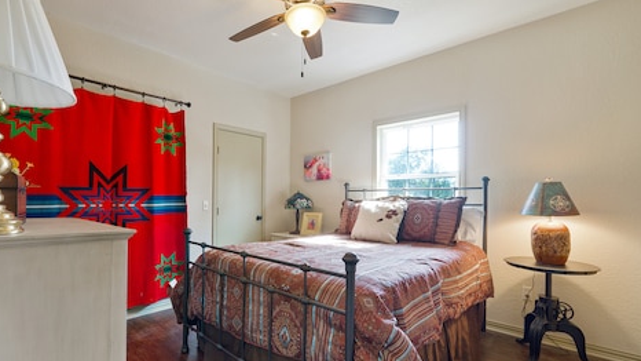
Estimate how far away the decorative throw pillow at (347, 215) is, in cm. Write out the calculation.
Opposite edges: (351, 199), (343, 235)
Real size ~ 38.9 cm
Size in pixels = sqrt((351 - 343)**2 + (235 - 199)**2) = 37 px
Focal length ~ 310 px
Depth = focal length * real size / size in pixels = 310 * 38.9 / 37 = 325.9 cm
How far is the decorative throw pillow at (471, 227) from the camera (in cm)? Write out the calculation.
Opposite edges: (469, 207), (469, 242)
Real size ~ 32.4 cm
Size in pixels = 242 - 207 = 35 px
Depth = focal length * real size / size in pixels = 310 * 32.4 / 35 = 287.0 cm
